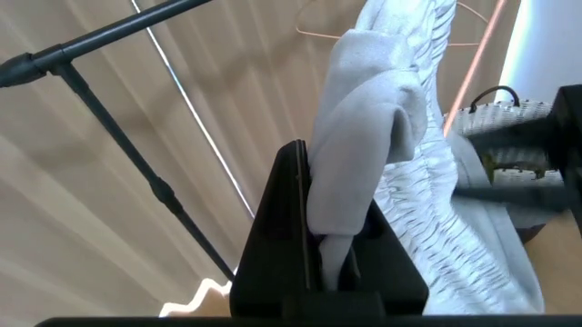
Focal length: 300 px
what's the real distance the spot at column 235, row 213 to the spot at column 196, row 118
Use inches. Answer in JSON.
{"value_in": 16}

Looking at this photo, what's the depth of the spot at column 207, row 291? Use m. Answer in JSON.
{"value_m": 1.22}

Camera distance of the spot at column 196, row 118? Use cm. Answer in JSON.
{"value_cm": 77}

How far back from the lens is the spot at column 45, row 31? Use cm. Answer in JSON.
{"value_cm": 55}

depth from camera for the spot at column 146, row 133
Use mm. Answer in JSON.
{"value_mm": 749}

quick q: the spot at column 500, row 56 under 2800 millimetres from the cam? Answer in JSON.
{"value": true}

